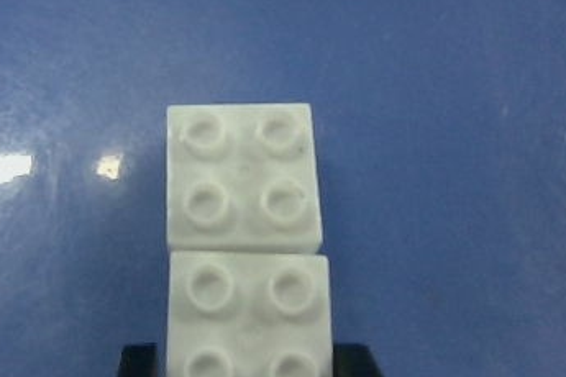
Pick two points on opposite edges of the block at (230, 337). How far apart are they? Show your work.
Real span ≈ 3.2 cm
Opposite edges: (167, 336), (330, 339)
Span in the image = √((330 − 167)² + (339 − 336)²) = 163 px
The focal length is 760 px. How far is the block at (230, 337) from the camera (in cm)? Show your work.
Distance from the camera = focal length × real span / span in the image = 760 × 3.2 / 163 = 14.9 cm
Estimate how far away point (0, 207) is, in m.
0.181
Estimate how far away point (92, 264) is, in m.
0.175
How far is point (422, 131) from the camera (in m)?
0.188
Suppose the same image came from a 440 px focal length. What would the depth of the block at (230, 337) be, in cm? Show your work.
Distance from the camera = focal length × real span / span in the image = 440 × 3.2 / 163 = 8.6 cm
